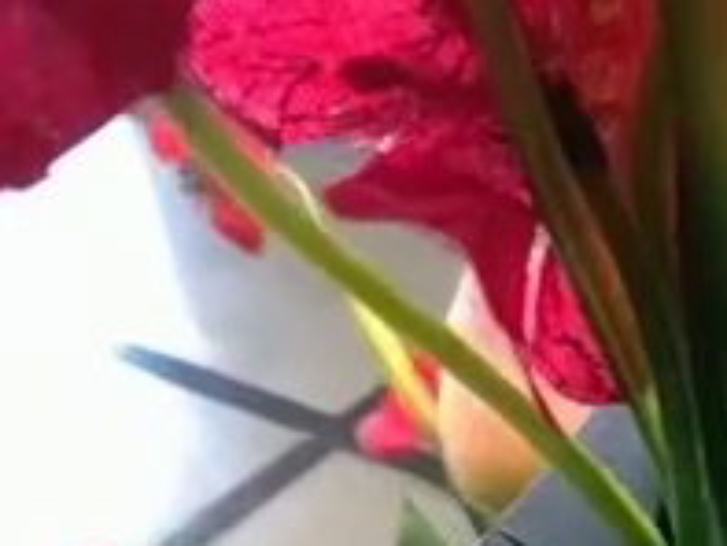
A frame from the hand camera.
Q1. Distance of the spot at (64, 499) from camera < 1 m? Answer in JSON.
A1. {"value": false}

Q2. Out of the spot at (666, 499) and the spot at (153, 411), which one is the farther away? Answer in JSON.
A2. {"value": "spot at (153, 411)"}

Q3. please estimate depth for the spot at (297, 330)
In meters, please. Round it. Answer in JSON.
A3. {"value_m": 2.5}

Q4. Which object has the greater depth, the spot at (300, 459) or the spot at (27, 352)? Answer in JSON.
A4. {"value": "spot at (27, 352)"}

